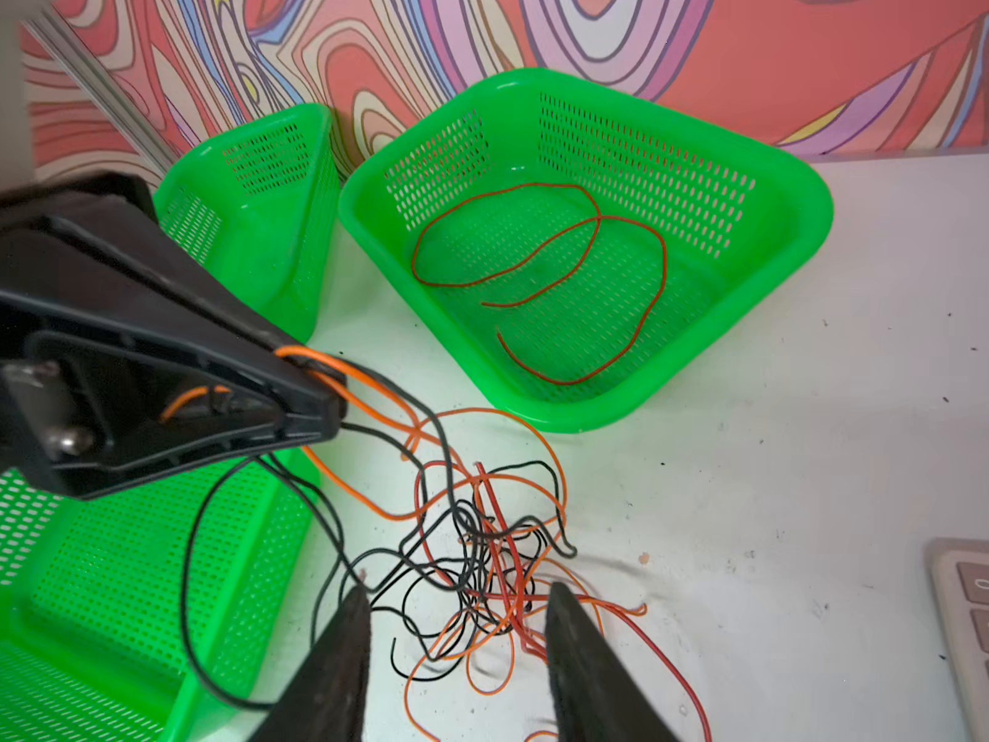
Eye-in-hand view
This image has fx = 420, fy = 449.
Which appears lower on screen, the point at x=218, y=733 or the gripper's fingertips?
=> In the picture, the point at x=218, y=733 appears lower than the gripper's fingertips.
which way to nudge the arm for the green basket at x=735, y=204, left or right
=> Relative to my fingers, the green basket at x=735, y=204 is on my right.
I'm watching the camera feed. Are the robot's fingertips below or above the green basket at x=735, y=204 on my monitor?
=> The robot's fingertips appear below the green basket at x=735, y=204 in the 2D image.
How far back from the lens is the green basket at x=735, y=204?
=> Looking through the camera, the green basket at x=735, y=204 is about 0.324 meters away.
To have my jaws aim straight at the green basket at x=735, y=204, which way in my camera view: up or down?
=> To line up on the green basket at x=735, y=204, the camera view shows the gripper should go up.
